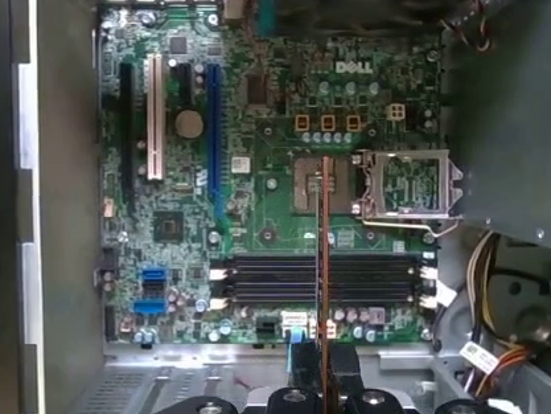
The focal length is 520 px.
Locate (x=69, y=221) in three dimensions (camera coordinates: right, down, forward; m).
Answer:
(-0.127, 0.009, 0.323)

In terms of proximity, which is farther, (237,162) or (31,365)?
(237,162)

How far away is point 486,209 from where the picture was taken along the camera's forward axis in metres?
0.316

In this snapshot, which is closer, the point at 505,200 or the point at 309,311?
the point at 505,200

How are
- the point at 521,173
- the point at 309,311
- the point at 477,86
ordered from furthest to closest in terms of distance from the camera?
1. the point at 309,311
2. the point at 477,86
3. the point at 521,173

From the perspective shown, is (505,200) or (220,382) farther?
(220,382)

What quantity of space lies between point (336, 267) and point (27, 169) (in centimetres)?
22.3

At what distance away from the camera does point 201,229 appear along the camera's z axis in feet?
1.242

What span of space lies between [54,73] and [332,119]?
18.1cm

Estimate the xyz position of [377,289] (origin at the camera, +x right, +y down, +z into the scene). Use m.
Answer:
(0.074, 0.059, 0.378)

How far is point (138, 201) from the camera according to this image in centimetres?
37.6

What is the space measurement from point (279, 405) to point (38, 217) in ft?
0.518

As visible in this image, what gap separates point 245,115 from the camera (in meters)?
0.374

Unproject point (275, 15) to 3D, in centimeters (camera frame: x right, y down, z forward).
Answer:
(0.0, -10.2, 27.6)

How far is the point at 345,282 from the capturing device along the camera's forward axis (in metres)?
0.378

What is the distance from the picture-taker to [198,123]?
36.7 cm

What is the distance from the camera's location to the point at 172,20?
36.9 cm

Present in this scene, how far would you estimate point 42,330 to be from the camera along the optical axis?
23.0 cm

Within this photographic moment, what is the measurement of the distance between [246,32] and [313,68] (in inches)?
2.13

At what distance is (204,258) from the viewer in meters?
0.380

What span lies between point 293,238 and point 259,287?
0.043 metres

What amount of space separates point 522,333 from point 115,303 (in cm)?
30.7

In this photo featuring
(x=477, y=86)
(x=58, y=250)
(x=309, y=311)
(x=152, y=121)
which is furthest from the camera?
(x=309, y=311)
